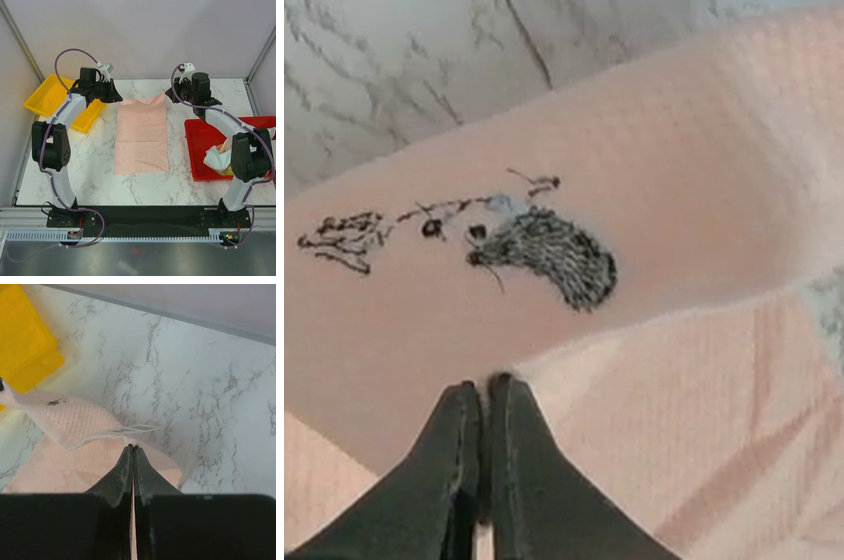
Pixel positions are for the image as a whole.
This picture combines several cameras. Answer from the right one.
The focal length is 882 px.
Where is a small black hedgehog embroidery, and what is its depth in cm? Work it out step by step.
Pixel: (540, 249)
Edges: (498, 231), (617, 284)
Size in pixels = sqrt((617 - 498)^2 + (284 - 231)^2) = 130 px
Real size: about 3.0 cm
Depth = focal length * real size / size in pixels = 882 * 3.0 / 130 = 20.4 cm
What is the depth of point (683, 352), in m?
0.35
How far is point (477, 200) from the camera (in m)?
0.21
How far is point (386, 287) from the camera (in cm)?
19.6
